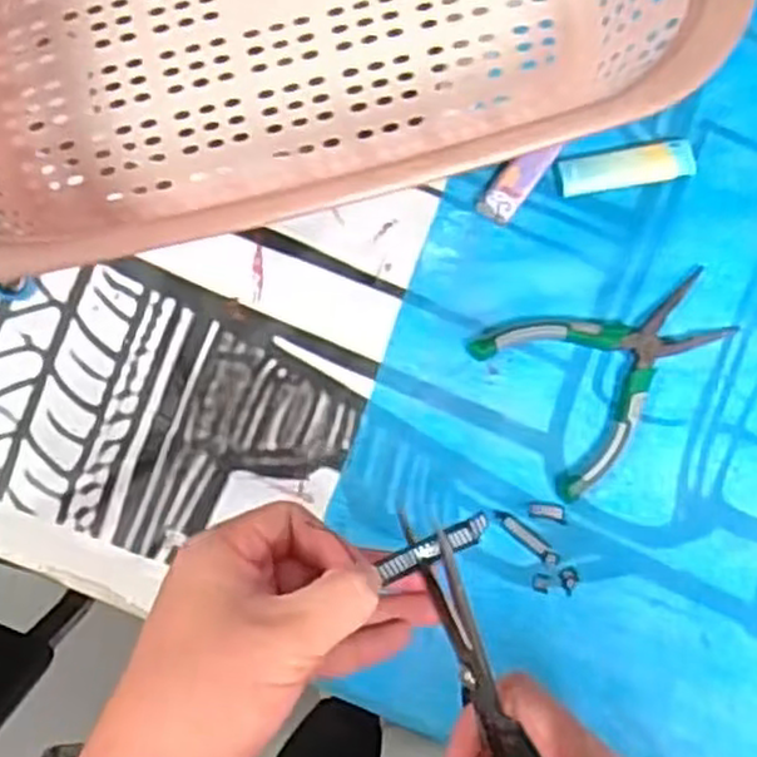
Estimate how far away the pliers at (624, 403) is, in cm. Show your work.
Edges: (699, 268), (562, 501)
Physical span across the view ≈ 16.5 cm
Span in the image = √((699 − 562)² + (501 − 268)²) = 270 px
Focal length ≈ 910 px
Depth = focal length × physical span ÷ span in the image = 910 × 16.5 ÷ 270 = 55.6 cm
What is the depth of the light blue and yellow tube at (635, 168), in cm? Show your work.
Edges: (558, 181), (694, 156)
Physical span across the view ≈ 8.6 cm
Span in the image = √((694 − 558)² + (181 − 156)²) = 138 px
Depth = focal length × physical span ÷ span in the image = 910 × 8.6 ÷ 138 = 56.7 cm
